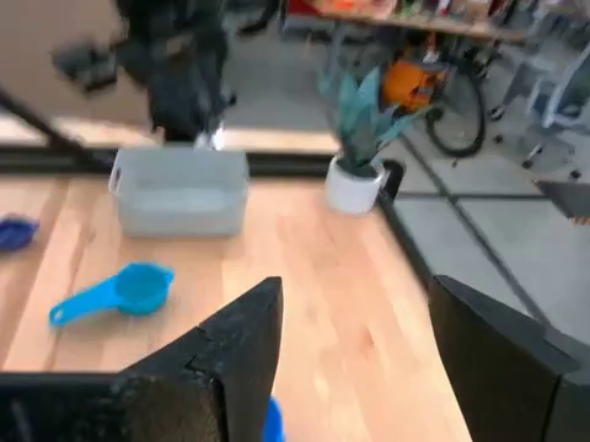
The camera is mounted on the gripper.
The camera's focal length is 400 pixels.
I want to know how far the spot at pixel (476,133) is from the basket seen at (178,190). -> 3.16 m
The spot at pixel (19,351) and the spot at pixel (389,289): distance? -> 0.47 m
The spot at pixel (476,133) is how far from the camera? -> 3.24 m
Less than 0.22 m from the camera: is that where the spot at pixel (53,281) is? Answer yes or no. -> no
Depth reading at the spot at pixel (420,179)? -> 2.56 m
Less than 0.46 m from the camera: is that where the spot at pixel (389,289) is? Answer yes or no. -> no
Find which of the basket seen at (178,190) and the spot at pixel (19,351) lies farther from the camera. -> the basket seen at (178,190)
